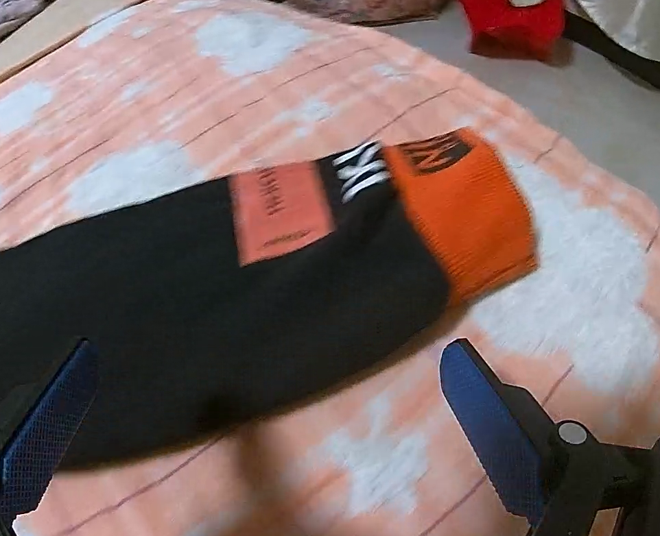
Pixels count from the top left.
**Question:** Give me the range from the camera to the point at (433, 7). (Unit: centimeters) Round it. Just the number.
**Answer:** 118

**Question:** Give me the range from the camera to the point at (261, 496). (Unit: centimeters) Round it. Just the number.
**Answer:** 12

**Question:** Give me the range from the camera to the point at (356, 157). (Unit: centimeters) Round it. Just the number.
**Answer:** 18

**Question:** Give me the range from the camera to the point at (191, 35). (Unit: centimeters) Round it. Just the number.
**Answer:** 32

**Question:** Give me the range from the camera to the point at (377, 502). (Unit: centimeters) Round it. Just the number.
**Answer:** 12

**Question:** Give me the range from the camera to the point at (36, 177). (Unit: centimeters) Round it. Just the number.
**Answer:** 23

